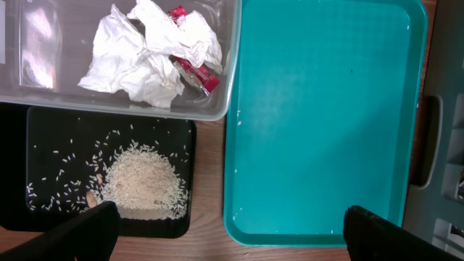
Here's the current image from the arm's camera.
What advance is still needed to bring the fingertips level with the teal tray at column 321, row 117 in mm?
283 mm.
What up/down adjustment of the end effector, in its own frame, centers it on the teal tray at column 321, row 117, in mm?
Down 75 mm.
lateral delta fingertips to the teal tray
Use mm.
Right 143 mm.
